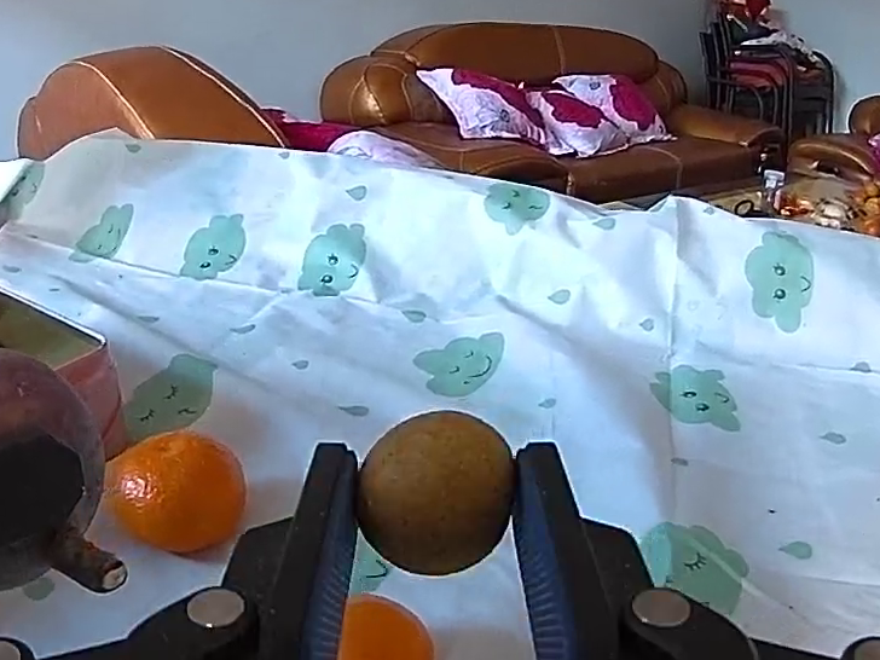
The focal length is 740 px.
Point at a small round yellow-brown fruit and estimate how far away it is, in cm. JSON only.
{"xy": [435, 480], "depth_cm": 11.1}
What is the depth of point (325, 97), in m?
2.869
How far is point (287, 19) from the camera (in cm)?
272.1
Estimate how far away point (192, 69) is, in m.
1.529
